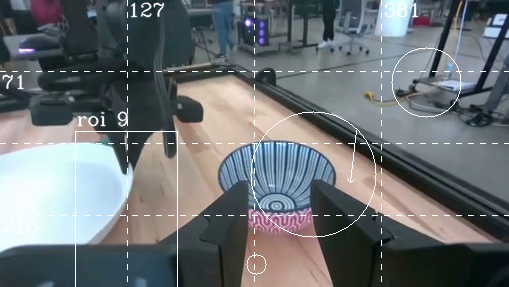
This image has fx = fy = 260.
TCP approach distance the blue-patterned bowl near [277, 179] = 18.1 cm
